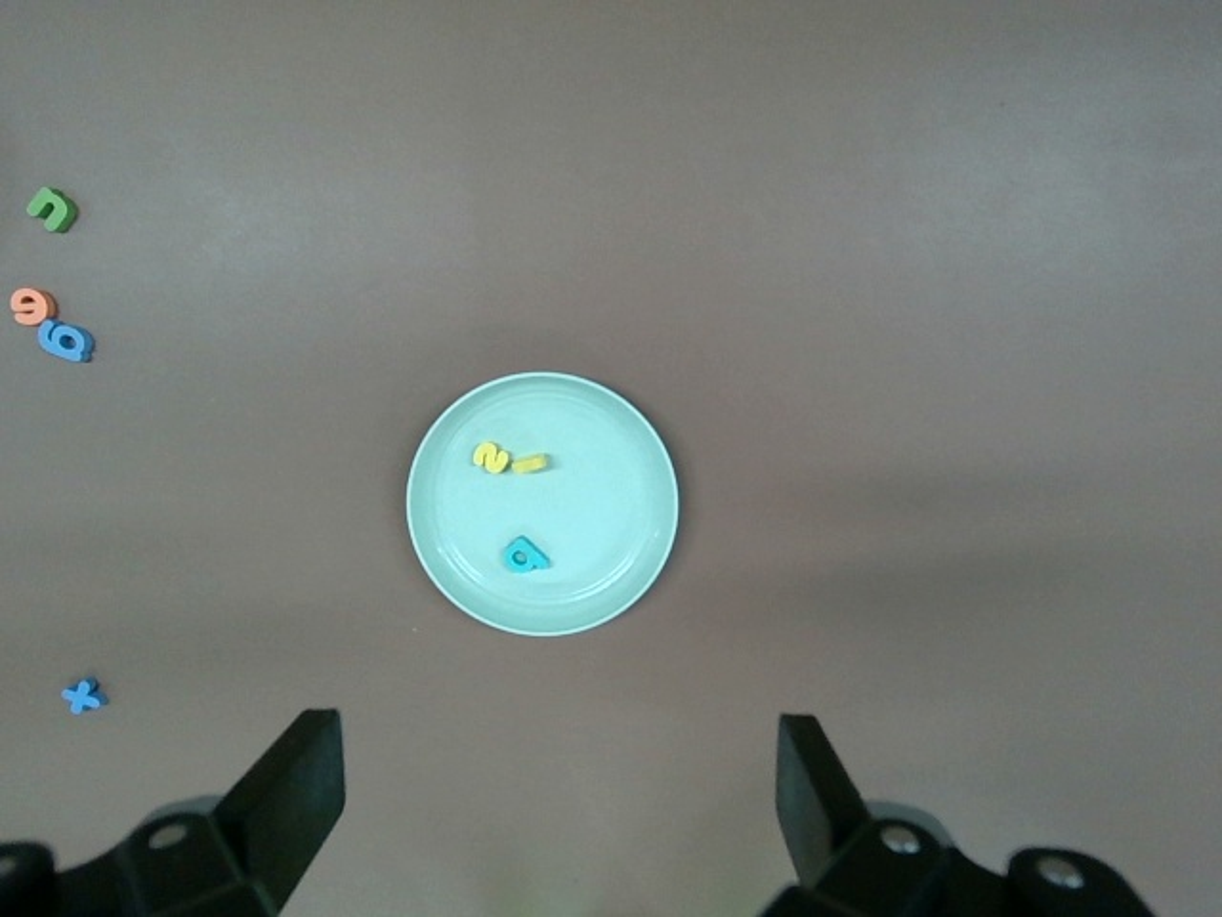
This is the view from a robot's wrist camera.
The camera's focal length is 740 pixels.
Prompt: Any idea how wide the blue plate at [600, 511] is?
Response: Around 19.7 centimetres, I'd say.

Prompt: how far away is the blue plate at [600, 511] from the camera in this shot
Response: Roughly 56.3 centimetres.

